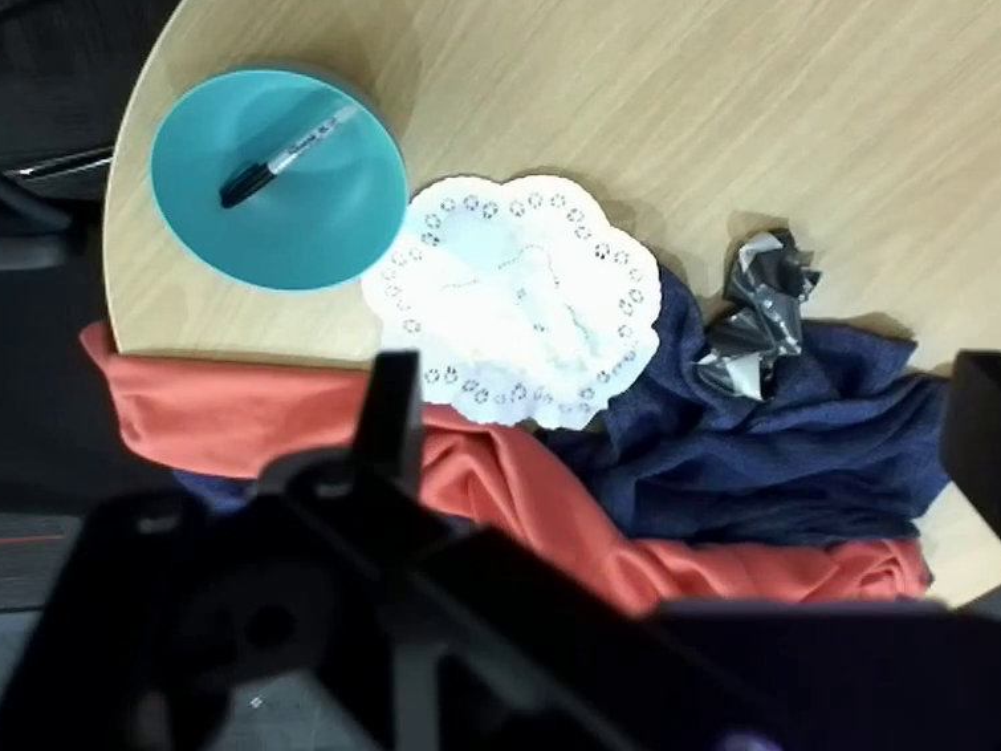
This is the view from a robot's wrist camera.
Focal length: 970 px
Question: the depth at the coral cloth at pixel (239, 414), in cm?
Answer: Estimated at 81.7 centimeters.

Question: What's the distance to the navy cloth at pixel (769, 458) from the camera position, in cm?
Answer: I'd say 83.8 centimeters.

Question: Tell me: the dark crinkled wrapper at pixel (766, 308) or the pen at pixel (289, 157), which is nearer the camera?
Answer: The pen is closer to the camera.

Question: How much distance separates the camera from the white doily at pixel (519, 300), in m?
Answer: The camera is 0.778 meters from the white doily at pixel (519, 300).

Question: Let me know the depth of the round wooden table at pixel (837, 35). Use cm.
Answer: It's 65.3 centimeters away.

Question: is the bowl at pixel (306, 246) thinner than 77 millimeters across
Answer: no

